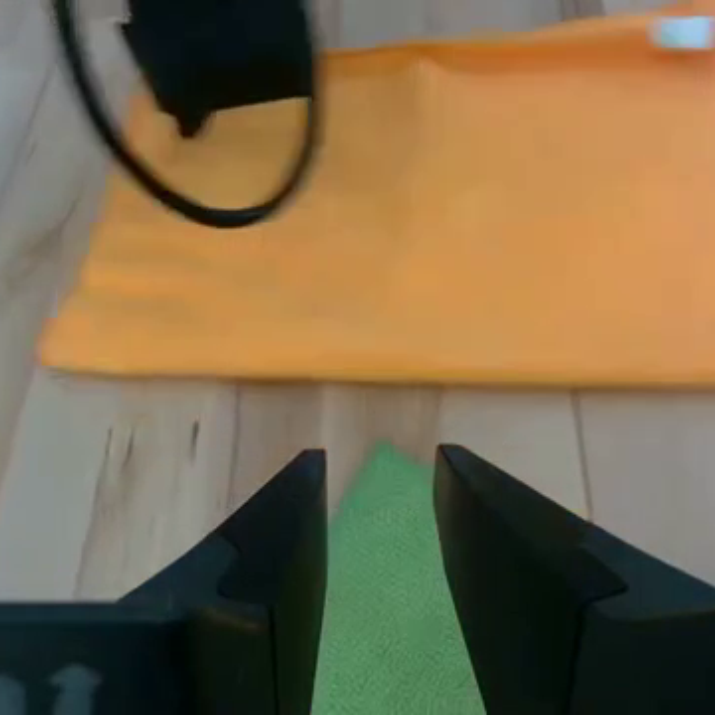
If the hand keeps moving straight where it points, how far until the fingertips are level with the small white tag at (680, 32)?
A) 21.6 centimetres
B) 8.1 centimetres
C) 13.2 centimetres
A) 21.6 centimetres
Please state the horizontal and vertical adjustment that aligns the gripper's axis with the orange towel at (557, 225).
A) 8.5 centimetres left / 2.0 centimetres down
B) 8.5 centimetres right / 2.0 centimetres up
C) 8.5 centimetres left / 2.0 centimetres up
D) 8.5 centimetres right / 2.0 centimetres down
B) 8.5 centimetres right / 2.0 centimetres up
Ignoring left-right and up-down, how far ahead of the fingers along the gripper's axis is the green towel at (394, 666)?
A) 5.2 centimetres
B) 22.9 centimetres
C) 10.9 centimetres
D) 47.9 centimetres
A) 5.2 centimetres
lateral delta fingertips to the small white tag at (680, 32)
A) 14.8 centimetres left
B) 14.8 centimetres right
B) 14.8 centimetres right
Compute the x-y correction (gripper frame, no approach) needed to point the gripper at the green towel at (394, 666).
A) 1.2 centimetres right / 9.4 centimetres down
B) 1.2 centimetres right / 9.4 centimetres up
A) 1.2 centimetres right / 9.4 centimetres down
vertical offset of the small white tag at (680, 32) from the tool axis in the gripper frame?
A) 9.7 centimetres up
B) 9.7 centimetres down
A) 9.7 centimetres up
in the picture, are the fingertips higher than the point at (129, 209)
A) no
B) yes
A) no
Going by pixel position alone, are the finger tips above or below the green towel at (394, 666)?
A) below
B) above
B) above
